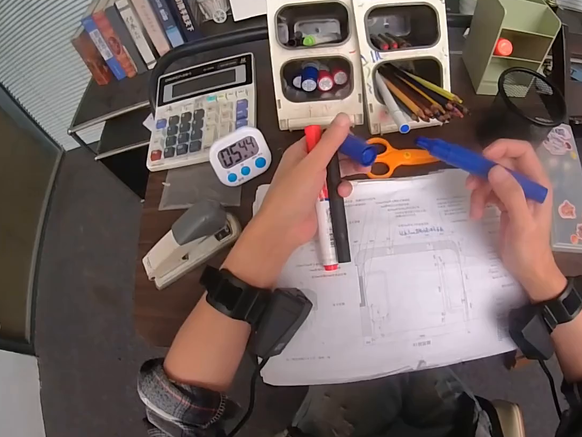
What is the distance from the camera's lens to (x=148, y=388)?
0.253 metres

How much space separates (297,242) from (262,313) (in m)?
0.071

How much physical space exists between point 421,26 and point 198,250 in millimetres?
400

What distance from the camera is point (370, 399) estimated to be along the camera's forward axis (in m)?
0.393

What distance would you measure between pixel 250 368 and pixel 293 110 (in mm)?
292

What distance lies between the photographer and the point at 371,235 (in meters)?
0.325

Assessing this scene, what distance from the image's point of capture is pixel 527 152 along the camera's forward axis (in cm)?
22.0

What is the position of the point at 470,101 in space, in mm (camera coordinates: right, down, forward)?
(248, -165, 387)

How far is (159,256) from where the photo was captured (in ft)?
1.082

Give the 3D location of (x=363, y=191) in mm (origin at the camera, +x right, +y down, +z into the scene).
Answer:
(78, -29, 347)

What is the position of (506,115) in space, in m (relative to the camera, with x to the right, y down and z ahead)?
(0.231, -0.113, 0.287)

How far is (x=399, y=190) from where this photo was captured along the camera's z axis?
337mm

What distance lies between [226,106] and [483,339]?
1.351 feet

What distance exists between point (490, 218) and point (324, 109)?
0.749 ft

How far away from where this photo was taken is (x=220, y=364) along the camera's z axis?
0.903 feet

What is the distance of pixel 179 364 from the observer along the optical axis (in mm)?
270

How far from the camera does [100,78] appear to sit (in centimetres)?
87.5

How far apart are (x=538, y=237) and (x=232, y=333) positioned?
27.9 centimetres
